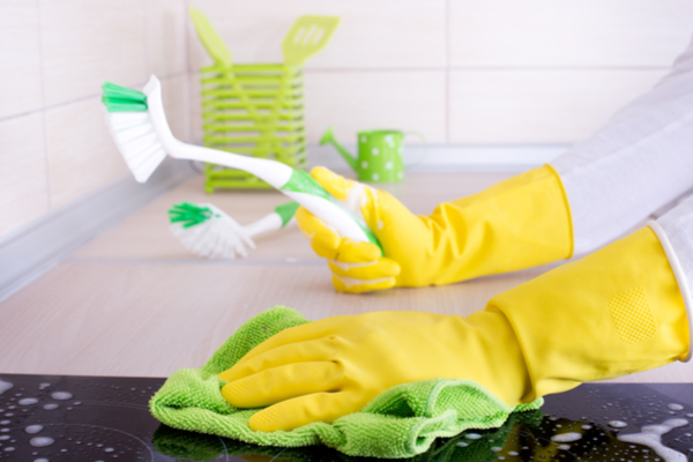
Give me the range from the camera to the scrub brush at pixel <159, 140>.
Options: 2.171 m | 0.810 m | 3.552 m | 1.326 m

0.810 m

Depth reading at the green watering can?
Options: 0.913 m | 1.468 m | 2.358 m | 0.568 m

1.468 m

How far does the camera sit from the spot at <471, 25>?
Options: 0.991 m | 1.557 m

1.557 m

